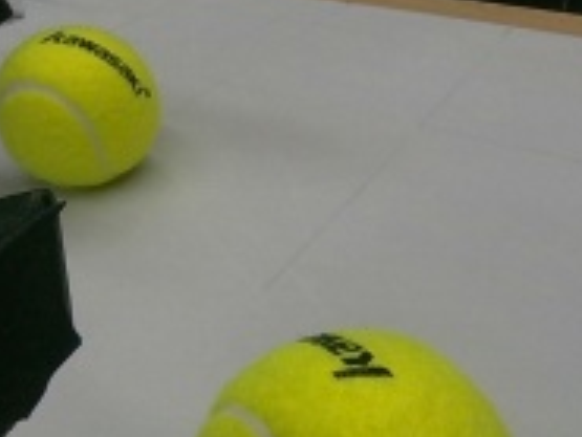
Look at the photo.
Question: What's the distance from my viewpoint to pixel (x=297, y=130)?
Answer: 329 millimetres

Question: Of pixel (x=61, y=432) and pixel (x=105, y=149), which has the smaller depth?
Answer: pixel (x=61, y=432)

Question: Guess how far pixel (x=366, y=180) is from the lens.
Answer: 289 millimetres

